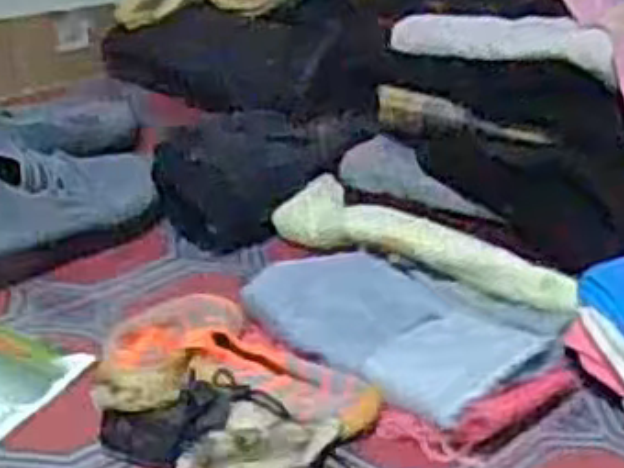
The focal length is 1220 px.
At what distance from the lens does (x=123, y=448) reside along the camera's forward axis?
73.6cm

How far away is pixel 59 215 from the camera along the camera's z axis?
1000mm

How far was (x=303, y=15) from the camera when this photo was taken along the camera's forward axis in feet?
4.357

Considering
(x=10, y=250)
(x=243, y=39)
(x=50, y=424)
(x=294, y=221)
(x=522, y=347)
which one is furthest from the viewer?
(x=243, y=39)

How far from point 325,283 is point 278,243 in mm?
143

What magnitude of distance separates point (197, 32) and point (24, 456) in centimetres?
76.2

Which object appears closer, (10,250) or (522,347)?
(522,347)

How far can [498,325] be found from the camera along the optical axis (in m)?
0.898

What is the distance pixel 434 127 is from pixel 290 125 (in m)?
0.184

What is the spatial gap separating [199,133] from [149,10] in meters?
0.341

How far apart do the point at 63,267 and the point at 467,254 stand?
33.1 cm

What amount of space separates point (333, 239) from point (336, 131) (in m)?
0.146

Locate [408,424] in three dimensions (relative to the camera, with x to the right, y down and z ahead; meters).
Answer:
(0.063, 0.125, 0.807)

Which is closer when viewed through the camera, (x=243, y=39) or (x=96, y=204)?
(x=96, y=204)

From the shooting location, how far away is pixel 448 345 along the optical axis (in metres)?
0.857

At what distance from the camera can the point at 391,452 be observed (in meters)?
0.816

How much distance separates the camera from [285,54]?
1.360 metres

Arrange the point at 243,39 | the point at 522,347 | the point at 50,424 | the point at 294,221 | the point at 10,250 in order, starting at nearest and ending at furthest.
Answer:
the point at 50,424 → the point at 522,347 → the point at 10,250 → the point at 294,221 → the point at 243,39

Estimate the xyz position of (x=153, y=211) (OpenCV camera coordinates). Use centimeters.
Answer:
(-14.0, -1.9, 107.6)

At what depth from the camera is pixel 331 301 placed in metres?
0.901

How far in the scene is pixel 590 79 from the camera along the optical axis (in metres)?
0.926

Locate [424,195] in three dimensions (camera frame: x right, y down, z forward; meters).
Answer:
(0.094, -0.032, 1.032)

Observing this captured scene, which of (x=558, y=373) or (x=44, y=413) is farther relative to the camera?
(x=558, y=373)
